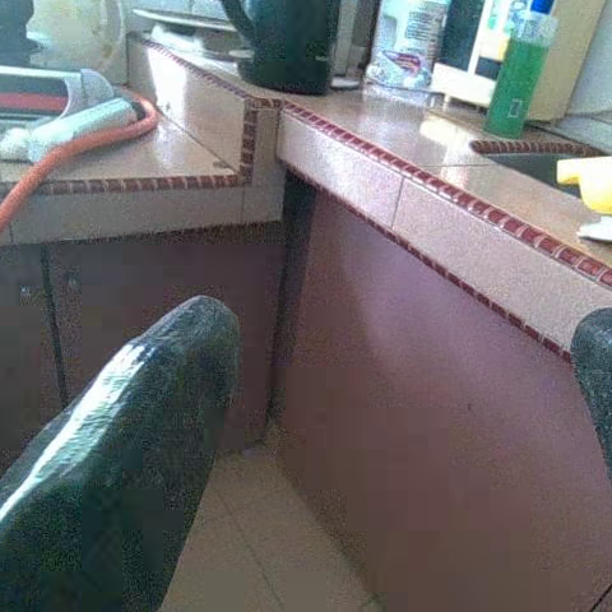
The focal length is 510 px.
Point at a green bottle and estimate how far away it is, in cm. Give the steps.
Location: (533, 28)
Opposite edges: (501, 68), (537, 80)
Apparent size = √((537 − 501)² + (80 − 68)²) = 38 px
True size ≈ 5.5 cm
Distance = focal length × true size ÷ apparent size = 510 × 5.5 ÷ 38 = 73.8 cm
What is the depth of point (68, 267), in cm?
66.0
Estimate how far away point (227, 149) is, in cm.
72.3
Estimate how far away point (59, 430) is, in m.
0.06
